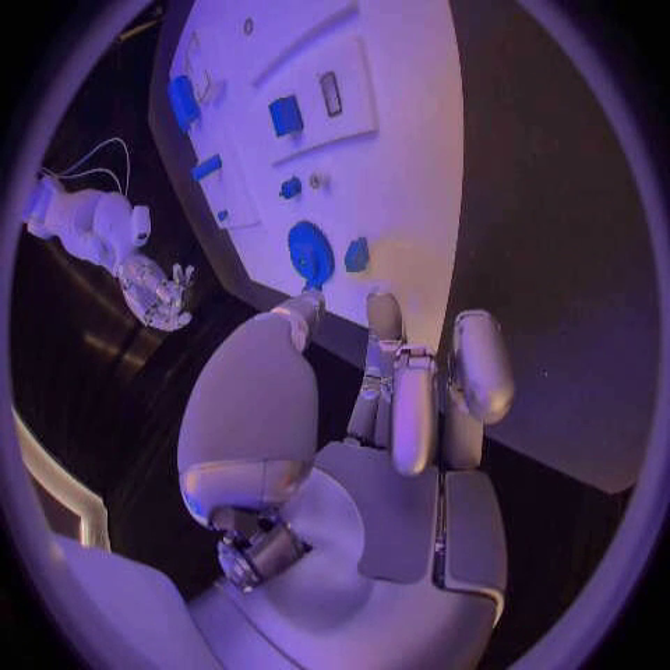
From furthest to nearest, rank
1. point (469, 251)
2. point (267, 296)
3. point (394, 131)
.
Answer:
point (267, 296)
point (469, 251)
point (394, 131)

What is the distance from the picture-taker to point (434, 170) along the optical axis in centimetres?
8.7

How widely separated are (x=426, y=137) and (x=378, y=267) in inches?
3.75

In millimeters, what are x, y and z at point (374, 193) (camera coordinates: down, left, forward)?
(-81, -27, 120)

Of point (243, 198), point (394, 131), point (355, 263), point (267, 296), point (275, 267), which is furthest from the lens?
point (267, 296)

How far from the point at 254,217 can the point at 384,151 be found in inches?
7.51

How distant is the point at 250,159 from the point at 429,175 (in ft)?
0.59

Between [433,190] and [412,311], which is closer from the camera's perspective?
[433,190]

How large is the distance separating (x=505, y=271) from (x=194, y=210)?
2.011 feet

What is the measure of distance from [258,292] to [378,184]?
37.1 centimetres

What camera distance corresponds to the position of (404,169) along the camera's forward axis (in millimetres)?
97

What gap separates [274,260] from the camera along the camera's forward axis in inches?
10.86

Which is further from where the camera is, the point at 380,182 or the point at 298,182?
the point at 298,182

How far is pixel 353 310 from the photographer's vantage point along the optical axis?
0.23m

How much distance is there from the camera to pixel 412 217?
115 mm

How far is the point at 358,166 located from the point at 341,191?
0.082ft

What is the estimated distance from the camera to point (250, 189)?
192mm

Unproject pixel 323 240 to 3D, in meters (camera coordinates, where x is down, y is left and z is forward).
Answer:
(-0.074, 0.014, 0.178)

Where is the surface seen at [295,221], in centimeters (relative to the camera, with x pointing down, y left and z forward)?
(-10.1, 4.6, 19.3)

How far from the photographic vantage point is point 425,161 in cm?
8.7

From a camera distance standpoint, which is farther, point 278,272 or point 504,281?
point 278,272

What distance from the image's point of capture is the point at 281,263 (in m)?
0.27

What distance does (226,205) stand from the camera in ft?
0.79
